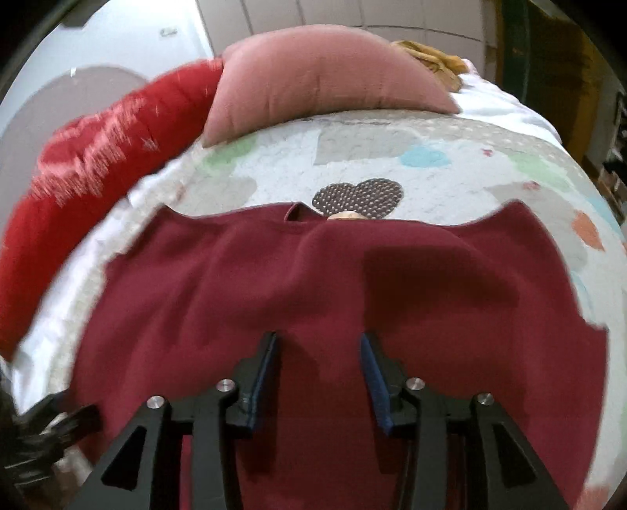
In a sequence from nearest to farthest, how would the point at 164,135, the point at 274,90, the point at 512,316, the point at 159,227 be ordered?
1. the point at 512,316
2. the point at 159,227
3. the point at 274,90
4. the point at 164,135

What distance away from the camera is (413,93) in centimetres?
27.1

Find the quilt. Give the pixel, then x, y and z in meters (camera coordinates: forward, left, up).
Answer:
[450,157], at (0.214, -0.152, 0.135)

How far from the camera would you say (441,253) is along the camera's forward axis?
112 mm

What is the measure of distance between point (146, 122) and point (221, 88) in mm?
180

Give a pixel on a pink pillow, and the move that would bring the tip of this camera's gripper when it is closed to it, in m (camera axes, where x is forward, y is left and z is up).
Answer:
(325, 78), offset (0.123, -0.014, 0.315)

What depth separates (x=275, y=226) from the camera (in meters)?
0.156

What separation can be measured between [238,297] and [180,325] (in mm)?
40

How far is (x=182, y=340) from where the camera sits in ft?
0.378

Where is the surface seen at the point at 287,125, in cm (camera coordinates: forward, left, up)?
(28.8, 3.9, 21.3)

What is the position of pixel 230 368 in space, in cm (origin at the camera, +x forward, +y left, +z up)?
(10.4, 4.0, -4.3)

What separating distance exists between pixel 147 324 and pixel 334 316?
0.117 meters

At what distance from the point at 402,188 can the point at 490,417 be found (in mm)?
190

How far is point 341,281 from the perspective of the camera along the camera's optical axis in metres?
0.120

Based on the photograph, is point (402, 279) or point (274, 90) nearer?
point (402, 279)

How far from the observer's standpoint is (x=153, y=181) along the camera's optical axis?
32.1 cm

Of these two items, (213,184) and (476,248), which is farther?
(213,184)

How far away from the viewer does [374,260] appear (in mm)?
119

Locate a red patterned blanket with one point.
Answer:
(98,164)

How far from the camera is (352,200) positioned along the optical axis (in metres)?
0.195
